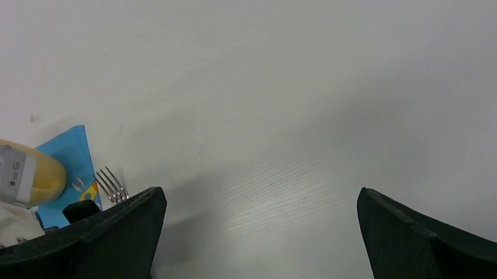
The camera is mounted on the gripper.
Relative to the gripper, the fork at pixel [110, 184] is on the left.
